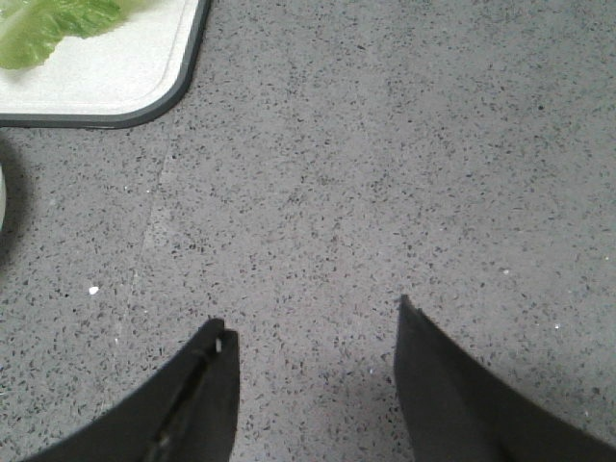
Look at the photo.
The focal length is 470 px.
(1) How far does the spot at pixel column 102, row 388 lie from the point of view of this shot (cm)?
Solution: 23.1
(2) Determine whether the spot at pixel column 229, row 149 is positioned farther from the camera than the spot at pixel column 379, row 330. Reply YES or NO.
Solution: YES
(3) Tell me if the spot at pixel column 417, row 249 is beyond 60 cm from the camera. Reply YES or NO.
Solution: NO
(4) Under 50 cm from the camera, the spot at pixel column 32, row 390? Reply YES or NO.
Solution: YES
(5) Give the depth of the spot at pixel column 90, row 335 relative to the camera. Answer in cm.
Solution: 24.4
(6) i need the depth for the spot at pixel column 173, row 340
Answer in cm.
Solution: 24.0
